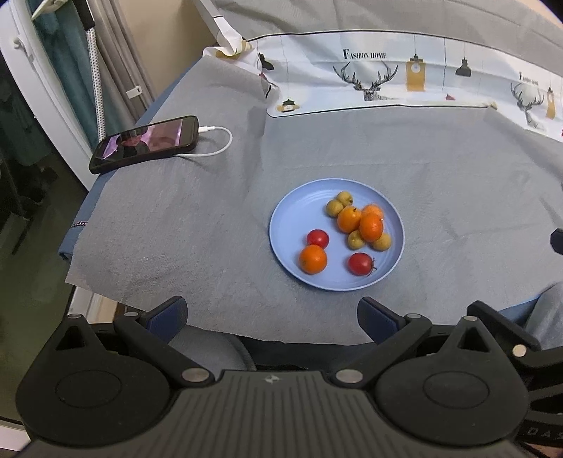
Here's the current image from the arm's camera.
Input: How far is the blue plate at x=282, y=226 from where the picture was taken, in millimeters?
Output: about 394 millimeters
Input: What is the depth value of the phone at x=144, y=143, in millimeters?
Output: about 308 millimeters
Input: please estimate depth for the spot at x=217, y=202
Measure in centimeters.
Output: about 32.9 centimeters
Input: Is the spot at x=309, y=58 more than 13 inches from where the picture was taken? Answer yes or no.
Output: yes
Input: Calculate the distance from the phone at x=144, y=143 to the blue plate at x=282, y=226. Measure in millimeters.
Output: about 232 millimeters
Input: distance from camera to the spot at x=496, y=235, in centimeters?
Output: about 34.2 centimeters
